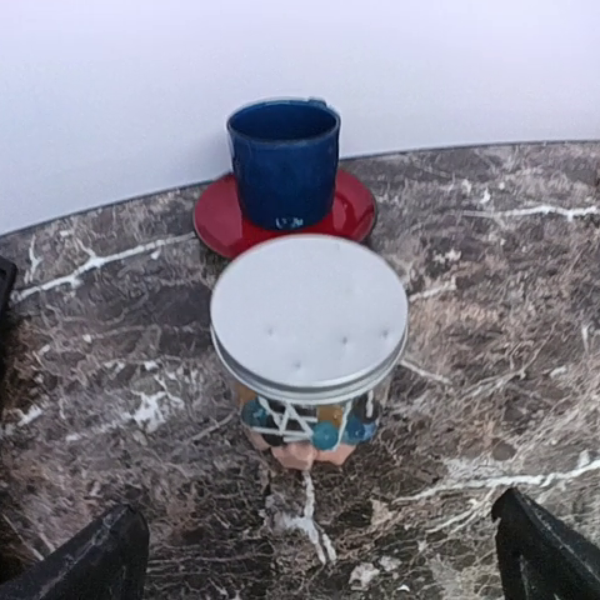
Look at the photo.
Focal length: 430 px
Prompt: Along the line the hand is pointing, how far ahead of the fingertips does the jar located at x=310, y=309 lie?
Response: Still 9.9 cm.

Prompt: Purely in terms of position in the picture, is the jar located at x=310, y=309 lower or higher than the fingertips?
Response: The jar located at x=310, y=309 is higher in the picture.

